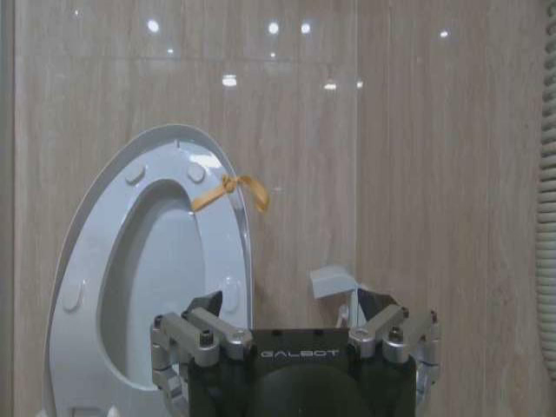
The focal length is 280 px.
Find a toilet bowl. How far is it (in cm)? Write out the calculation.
Position in the image: (140, 255)
Edges: (56, 271), (250, 271)
Size in the image = 250 − 56 = 194 px
True size ≈ 38.0 cm
Depth = focal length × true size ÷ size in the image = 280 × 38.0 ÷ 194 = 54.8 cm
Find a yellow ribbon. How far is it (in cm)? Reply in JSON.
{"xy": [228, 186], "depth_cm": 57.1}
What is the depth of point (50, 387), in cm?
51.3
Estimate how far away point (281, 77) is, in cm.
86.5
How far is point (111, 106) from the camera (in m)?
0.852
